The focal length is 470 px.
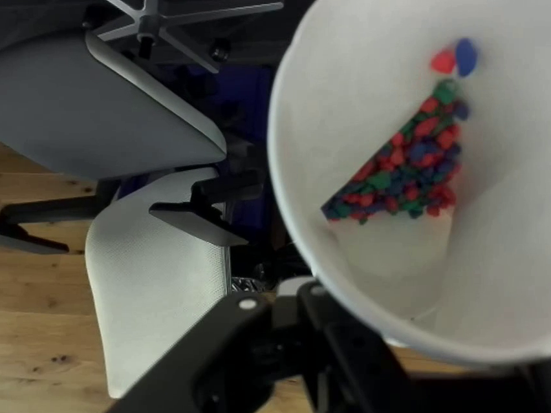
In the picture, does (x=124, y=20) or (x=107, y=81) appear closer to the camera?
(x=107, y=81)

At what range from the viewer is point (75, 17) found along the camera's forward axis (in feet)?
4.927

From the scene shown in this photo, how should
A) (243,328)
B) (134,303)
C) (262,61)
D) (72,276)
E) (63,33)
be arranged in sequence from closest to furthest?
(243,328)
(63,33)
(134,303)
(262,61)
(72,276)

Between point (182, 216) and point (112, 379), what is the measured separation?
0.588 m

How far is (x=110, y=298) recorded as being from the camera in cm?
116.7

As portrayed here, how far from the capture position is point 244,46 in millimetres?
1471

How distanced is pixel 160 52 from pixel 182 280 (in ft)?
2.576

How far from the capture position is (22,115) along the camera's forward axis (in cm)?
100.5

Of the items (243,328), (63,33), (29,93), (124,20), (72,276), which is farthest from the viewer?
(72,276)

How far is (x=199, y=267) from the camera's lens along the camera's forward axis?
1.043 metres

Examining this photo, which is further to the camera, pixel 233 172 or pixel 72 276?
pixel 72 276

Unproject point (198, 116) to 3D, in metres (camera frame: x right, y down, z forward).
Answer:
(-0.157, -0.187, 0.996)

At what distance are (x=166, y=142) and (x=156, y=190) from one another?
0.172m

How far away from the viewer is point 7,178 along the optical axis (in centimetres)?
194.5

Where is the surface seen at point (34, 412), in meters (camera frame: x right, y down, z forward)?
(-0.776, 0.668, 1.605)

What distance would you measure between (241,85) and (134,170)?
0.497 meters

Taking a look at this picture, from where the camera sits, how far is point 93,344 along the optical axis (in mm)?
1643

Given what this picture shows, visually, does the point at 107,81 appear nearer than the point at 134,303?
Yes

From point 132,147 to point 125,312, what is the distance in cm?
39.0

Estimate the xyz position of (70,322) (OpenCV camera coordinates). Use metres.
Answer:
(-0.699, 0.396, 1.685)

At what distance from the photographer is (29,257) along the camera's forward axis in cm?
180.5

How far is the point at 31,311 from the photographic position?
5.674 feet

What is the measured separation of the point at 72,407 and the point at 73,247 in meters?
0.530
